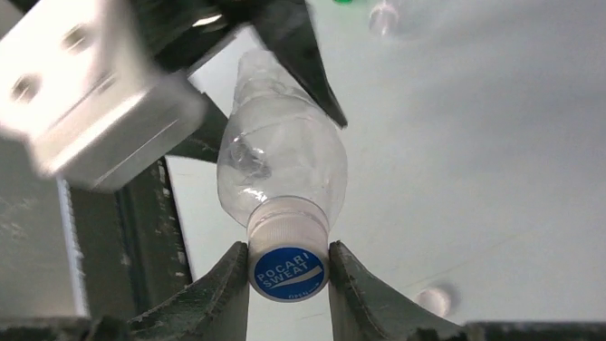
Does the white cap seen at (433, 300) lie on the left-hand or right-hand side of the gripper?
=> right
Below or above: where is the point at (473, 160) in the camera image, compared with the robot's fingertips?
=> above
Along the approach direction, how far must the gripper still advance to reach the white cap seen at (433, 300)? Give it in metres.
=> 0.086
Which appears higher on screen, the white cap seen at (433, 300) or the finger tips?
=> the finger tips
